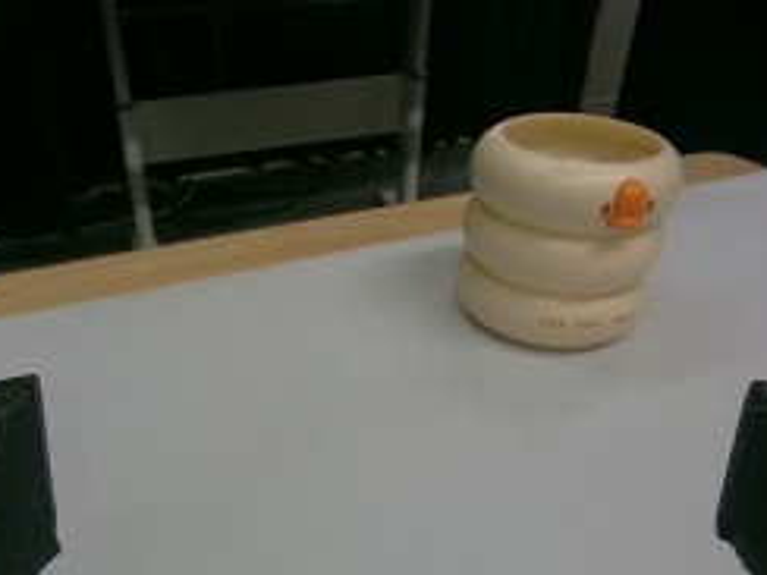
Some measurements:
How wide must the gripper open to fit around the ringed cream holder at <573, 171> in centimeters?
9.7 centimeters
Estimate the camera's range to the ringed cream holder at <573, 171>. Measure in centimeters.
31.2 centimeters
